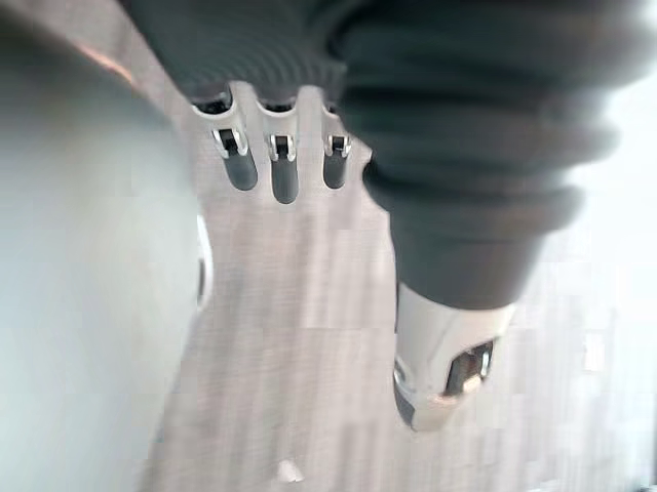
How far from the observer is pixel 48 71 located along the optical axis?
9.2 cm

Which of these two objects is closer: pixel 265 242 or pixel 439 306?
pixel 439 306

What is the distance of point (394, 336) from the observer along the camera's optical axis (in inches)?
28.29

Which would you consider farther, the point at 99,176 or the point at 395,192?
the point at 99,176

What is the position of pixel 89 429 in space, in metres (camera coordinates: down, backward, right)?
(0.038, -0.067, -0.053)

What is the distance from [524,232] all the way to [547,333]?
1164mm

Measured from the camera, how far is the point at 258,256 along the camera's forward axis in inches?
22.70

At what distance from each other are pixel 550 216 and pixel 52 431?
0.423 feet

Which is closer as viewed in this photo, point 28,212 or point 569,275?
point 28,212

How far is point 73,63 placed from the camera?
0.106 metres

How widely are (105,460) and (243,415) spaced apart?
556mm

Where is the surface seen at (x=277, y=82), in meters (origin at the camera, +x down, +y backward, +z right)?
(-0.042, -0.076, -0.015)

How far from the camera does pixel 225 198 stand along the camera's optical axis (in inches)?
21.71

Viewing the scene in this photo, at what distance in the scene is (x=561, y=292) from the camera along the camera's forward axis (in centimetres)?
104.2

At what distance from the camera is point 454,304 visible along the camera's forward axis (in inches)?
3.02

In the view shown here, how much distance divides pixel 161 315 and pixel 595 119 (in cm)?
12.0

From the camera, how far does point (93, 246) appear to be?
69 mm

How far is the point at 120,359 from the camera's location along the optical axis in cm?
7.7

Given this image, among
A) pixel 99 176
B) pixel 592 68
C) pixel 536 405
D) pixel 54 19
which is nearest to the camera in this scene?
pixel 592 68

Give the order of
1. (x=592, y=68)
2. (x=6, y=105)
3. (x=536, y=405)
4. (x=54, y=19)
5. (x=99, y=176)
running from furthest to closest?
(x=536, y=405), (x=54, y=19), (x=99, y=176), (x=6, y=105), (x=592, y=68)

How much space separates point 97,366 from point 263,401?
571 millimetres

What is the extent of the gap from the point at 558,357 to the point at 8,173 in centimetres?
130.6

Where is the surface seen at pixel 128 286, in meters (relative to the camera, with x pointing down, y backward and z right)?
(0.009, -0.080, -0.054)
